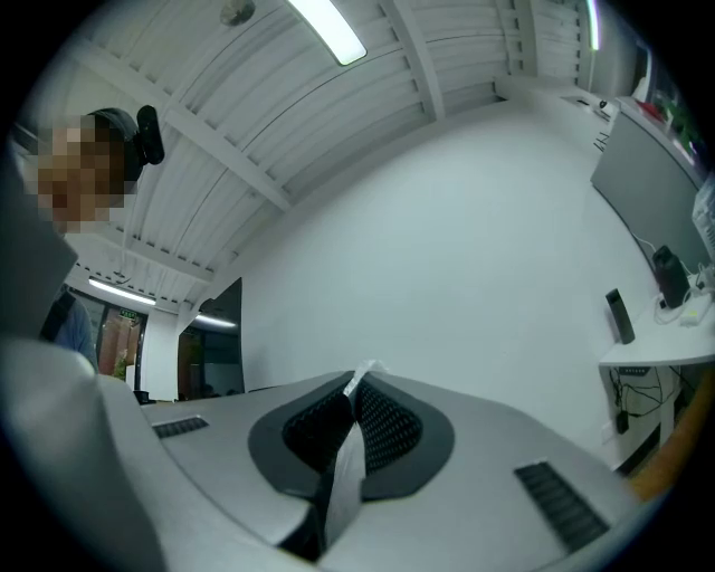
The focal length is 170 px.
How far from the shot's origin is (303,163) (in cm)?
132.0

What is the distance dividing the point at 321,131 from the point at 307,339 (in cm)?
162.6

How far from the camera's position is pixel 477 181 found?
745mm

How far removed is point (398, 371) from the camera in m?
0.672

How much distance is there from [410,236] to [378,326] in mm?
500

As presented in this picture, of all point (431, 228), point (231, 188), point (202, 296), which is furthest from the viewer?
point (202, 296)

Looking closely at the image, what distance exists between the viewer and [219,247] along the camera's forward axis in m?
1.782

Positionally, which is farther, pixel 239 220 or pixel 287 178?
pixel 239 220

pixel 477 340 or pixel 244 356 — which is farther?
pixel 244 356

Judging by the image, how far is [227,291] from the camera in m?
0.811

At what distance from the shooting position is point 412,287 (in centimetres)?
76.6

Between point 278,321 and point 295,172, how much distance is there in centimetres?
134.7

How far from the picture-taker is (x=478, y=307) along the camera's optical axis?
0.601 m

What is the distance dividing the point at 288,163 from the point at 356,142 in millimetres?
651

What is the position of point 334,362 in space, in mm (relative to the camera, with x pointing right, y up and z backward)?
(-114, -408, -826)

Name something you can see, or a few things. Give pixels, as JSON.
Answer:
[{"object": "plastic bag", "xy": [345, 468]}]

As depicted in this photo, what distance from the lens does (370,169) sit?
3.929ft

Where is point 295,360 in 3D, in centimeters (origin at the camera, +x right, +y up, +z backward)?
(-37.1, -46.3, -94.0)
